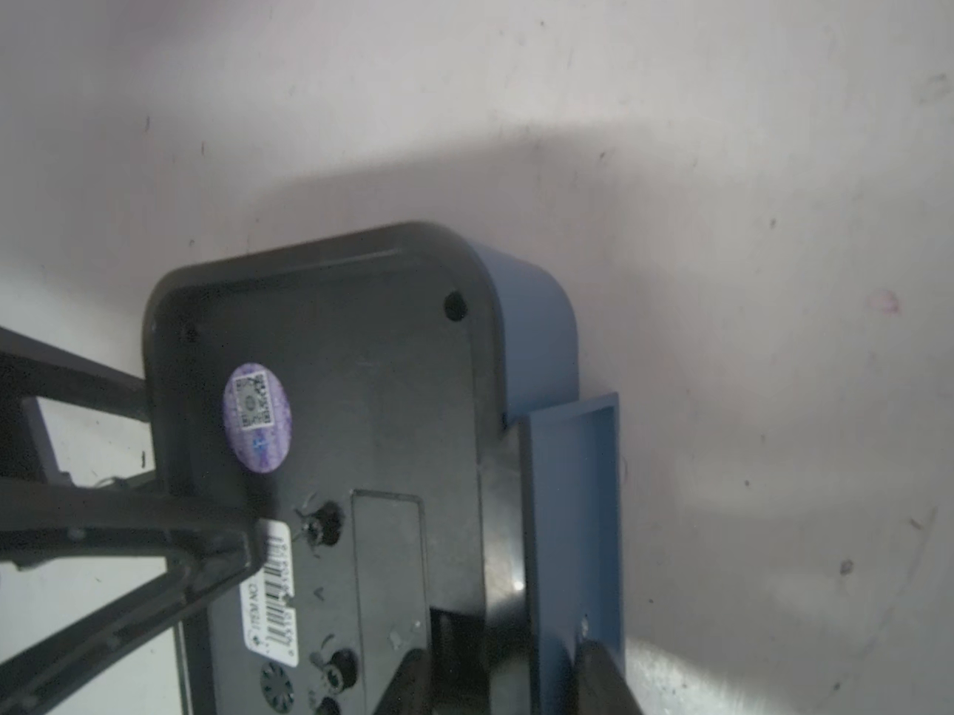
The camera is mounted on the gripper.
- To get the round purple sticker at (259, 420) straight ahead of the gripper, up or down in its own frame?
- up
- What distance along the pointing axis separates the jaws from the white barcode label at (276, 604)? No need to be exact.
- about 19 mm
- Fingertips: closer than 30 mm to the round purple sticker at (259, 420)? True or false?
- false
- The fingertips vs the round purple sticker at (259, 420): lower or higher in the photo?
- lower
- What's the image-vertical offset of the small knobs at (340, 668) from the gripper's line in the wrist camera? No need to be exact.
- down: 9 mm
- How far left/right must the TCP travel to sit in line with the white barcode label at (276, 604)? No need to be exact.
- left: 42 mm
